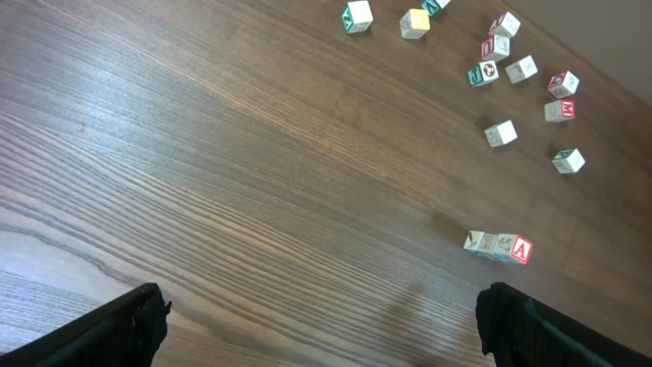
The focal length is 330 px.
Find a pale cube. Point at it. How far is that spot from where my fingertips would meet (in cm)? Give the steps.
Where the fingertips would meet: pixel (323, 301), depth ≈ 9.5 cm
Pale cube: pixel (564, 82), depth ≈ 55.7 cm
Ahead = object depth - fingertip depth = 55.7 - 9.5 = 46.2 cm
Right of the fingertips ≈ 40.7 cm
Down from the fingertips ≈ -20.8 cm
Straight-line distance = √(ahead² + right² + down²) = √(46.2² + 40.7² + (-20.8)²) = 65.0 cm
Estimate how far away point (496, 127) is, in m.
0.510
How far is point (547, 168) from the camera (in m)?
0.568
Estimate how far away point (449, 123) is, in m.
0.517
